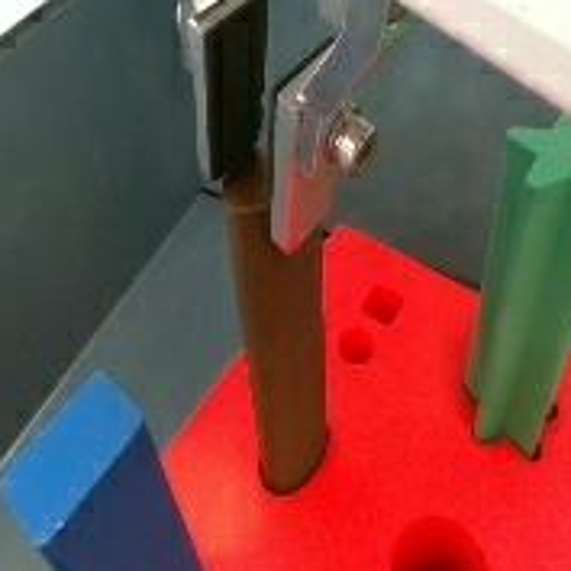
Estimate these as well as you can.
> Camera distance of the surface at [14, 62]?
11.2in
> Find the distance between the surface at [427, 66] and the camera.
13.2in
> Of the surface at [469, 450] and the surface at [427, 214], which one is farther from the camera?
the surface at [427, 214]
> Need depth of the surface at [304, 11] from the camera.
14.6in
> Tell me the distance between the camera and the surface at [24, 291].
11.9in
